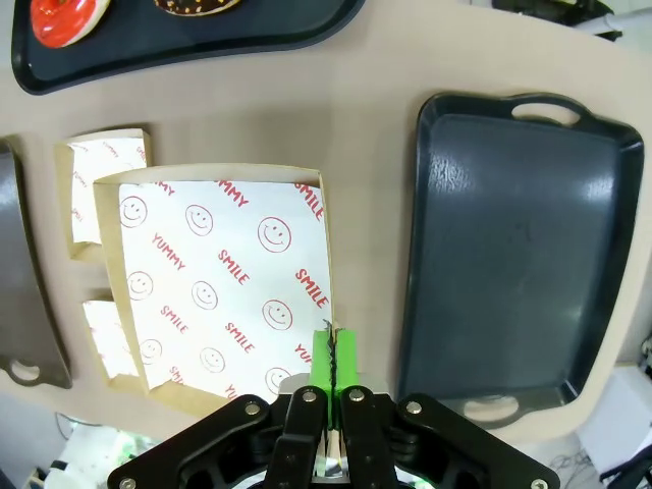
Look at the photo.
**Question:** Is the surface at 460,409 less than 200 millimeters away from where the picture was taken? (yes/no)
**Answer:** no

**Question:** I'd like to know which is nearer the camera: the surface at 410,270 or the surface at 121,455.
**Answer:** the surface at 410,270

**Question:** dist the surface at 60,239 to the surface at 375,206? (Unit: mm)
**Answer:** about 396 millimeters

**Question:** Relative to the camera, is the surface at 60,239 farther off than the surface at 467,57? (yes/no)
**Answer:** yes

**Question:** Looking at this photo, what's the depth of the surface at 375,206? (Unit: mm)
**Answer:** about 368 millimeters

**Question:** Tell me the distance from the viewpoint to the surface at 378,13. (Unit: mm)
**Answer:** about 296 millimeters

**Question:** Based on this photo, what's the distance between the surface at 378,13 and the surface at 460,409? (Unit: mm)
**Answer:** about 478 millimeters

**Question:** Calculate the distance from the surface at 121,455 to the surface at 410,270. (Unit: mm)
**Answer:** about 770 millimeters

